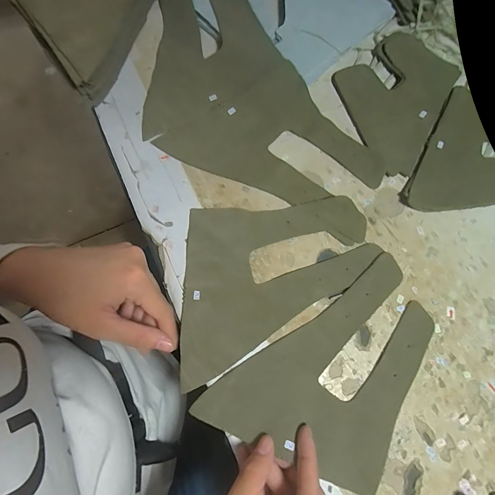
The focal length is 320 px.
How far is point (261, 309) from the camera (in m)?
0.29
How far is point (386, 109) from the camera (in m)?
0.34
